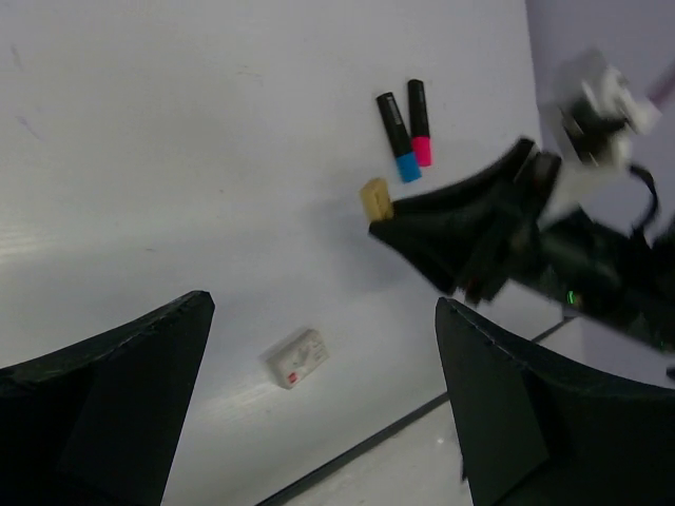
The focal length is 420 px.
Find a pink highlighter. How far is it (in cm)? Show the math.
Position in the image: (420, 121)
Opposite edges: (416, 79), (422, 166)
Apparent size = √((422 − 416)² + (166 − 79)²) = 87 px
Actual size ≈ 10.7 cm
Distance from the camera = focal length × actual size / apparent size = 420 × 10.7 / 87 = 51.7 cm
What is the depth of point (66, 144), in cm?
28.7
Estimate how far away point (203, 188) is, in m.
0.35
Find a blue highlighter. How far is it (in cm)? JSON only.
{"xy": [396, 135], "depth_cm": 47.2}
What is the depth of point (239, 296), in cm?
36.4
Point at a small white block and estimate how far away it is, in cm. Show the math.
Position in the image: (295, 358)
Opposite edges: (268, 376), (322, 339)
Apparent size = √((322 − 268)² + (376 − 339)²) = 65 px
Actual size ≈ 6.1 cm
Distance from the camera = focal length × actual size / apparent size = 420 × 6.1 / 65 = 39.4 cm
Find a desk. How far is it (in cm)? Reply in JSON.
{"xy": [158, 158], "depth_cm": 32.5}
